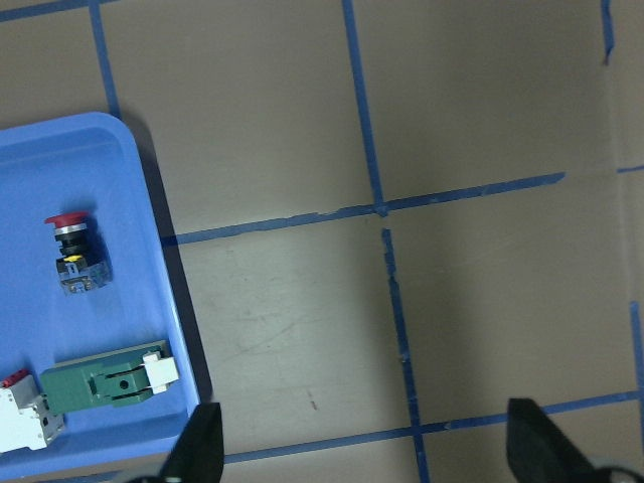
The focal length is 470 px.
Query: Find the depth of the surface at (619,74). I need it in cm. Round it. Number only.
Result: 45
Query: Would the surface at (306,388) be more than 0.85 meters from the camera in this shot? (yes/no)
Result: No.
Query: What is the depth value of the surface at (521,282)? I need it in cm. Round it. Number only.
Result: 48
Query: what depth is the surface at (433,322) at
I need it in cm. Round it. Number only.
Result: 48
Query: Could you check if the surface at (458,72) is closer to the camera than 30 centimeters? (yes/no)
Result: No.
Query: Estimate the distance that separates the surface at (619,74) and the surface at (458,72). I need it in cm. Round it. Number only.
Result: 16
